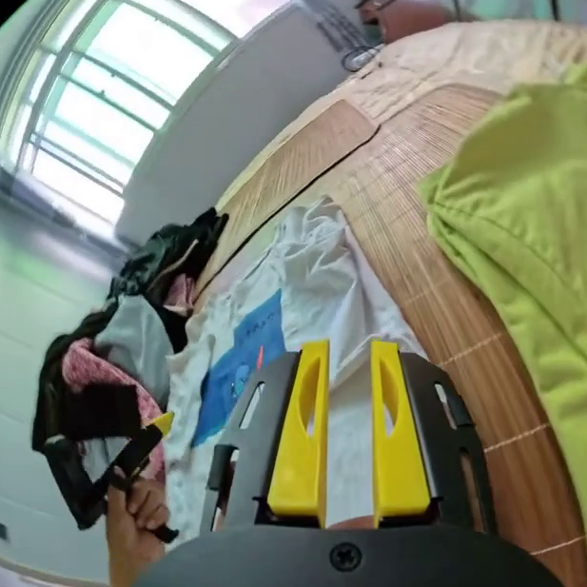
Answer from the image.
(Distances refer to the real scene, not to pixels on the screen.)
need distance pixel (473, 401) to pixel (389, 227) Straight line: 0.225 metres.
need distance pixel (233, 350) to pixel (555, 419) Straight line: 0.432 metres.
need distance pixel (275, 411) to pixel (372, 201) Straight line: 0.354 metres.
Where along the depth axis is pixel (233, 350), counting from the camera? Close to 0.440 metres.
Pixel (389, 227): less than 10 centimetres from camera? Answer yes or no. No.
